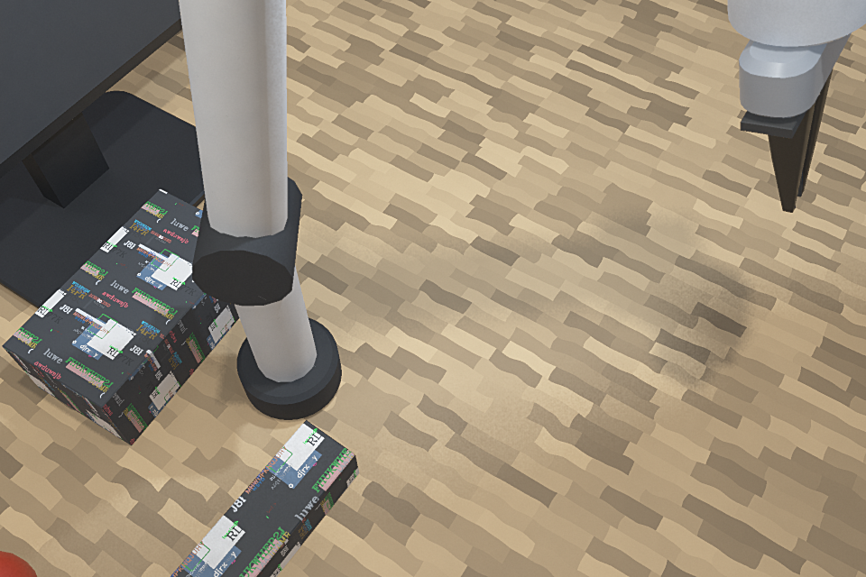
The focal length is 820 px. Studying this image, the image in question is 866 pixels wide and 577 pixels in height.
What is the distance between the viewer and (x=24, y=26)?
58.5 centimetres

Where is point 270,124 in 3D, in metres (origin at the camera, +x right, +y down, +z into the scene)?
(-0.077, -0.077, 0.384)

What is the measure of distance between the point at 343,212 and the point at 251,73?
37.1 cm

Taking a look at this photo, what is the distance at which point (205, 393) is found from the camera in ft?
2.049

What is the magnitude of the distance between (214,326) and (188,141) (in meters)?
0.214

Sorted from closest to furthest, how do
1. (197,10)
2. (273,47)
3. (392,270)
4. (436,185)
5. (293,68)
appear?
(197,10), (273,47), (392,270), (436,185), (293,68)

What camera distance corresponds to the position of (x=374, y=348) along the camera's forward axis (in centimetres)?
64.6

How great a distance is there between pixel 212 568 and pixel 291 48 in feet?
1.753

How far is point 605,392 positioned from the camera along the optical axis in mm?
624

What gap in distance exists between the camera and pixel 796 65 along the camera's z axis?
349 millimetres

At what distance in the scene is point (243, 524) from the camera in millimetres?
532

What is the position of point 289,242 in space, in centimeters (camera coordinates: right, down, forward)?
(-8.2, -2.6, 46.5)

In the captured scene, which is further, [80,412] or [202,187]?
[202,187]

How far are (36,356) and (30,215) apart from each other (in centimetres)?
19.4

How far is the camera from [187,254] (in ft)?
2.019

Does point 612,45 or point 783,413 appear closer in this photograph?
point 783,413

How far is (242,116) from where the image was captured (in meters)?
0.371

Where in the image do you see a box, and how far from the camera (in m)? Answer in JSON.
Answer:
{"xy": [126, 323], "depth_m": 0.582}
